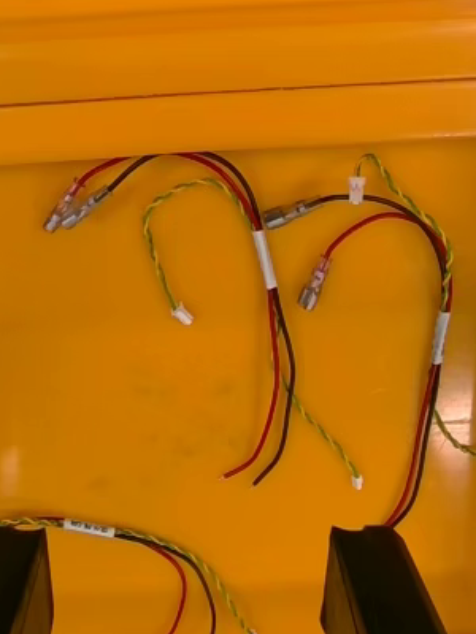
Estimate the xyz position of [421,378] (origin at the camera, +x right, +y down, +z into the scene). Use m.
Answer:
(0.077, 0.025, 0.274)

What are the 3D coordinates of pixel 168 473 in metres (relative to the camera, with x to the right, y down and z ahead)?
(-0.031, 0.069, 0.287)

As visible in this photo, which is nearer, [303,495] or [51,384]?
[51,384]

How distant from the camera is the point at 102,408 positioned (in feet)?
0.882

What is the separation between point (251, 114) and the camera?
15.6cm

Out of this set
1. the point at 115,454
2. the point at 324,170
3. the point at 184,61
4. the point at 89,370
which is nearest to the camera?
the point at 184,61

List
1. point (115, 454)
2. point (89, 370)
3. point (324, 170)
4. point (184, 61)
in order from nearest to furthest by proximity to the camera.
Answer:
point (184, 61)
point (324, 170)
point (89, 370)
point (115, 454)

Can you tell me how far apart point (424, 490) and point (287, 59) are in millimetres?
220

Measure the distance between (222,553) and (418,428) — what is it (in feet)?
0.360

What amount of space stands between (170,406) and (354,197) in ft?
0.390

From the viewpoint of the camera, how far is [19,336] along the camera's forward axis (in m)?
0.251

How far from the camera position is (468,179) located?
0.235 m

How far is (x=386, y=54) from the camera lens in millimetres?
153

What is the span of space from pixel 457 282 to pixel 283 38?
14.1 centimetres

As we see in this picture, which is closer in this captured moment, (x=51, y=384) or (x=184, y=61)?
(x=184, y=61)

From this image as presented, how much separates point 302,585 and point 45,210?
22.1cm

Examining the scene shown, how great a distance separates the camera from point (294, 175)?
0.750 feet

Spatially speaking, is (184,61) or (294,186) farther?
(294,186)

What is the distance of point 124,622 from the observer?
0.328m

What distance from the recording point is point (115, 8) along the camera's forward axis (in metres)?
0.197

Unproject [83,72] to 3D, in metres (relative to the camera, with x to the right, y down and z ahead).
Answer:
(-0.039, -0.061, 0.148)

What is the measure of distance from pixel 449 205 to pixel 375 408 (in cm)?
9.3

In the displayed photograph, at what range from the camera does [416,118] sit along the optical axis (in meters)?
0.161
